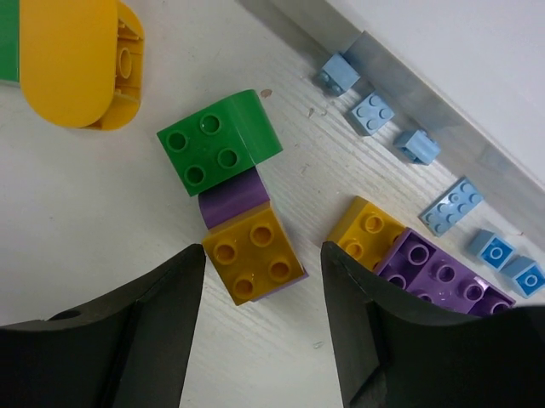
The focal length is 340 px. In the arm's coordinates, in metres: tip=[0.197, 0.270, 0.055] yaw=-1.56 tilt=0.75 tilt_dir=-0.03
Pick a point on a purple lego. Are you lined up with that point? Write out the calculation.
Purple lego: pixel (243, 191)
Going straight down, the gripper lands at: (262, 249)
Offset right in the picture ≈ -0.008 m
Offset up in the picture ≈ 0.025 m
Picture right, in the arm's axes = (cos(yaw), sin(yaw)) = (cos(-1.56), sin(-1.56)) = (0.011, -1.000)
Picture up, in the arm's axes = (-sin(yaw), cos(yaw)) = (1.000, 0.011)
Move = offset right · picture right + offset up · picture up = -0.008 · (0.011, -1.000) + 0.025 · (1.000, 0.011) = (0.025, 0.008) m
New position = tip + move = (0.197, 0.270) + (0.025, 0.008) = (0.222, 0.278) m
Distance to move = √(0.025² + 0.008²) = 0.026 m
Lined up (within 0.02 m)? 0.026 ≥ 0.02, so no
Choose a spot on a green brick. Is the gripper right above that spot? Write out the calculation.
Green brick: pixel (224, 139)
Going straight down, the gripper lands at: (262, 249)
Offset right in the picture ≈ -0.015 m
Offset up in the picture ≈ 0.048 m
Picture right, in the arm's axes = (cos(yaw), sin(yaw)) = (cos(-1.56), sin(-1.56)) = (0.011, -1.000)
Picture up, in the arm's axes = (-sin(yaw), cos(yaw)) = (1.000, 0.011)
Move = offset right · picture right + offset up · picture up = -0.015 · (0.011, -1.000) + 0.048 · (1.000, 0.011) = (0.048, 0.016) m
New position = tip + move = (0.197, 0.270) + (0.048, 0.016) = (0.245, 0.286) m
Distance to move = √(0.048² + 0.016²) = 0.051 m
Lined up (within 0.02 m)? 0.051 ≥ 0.02, so no
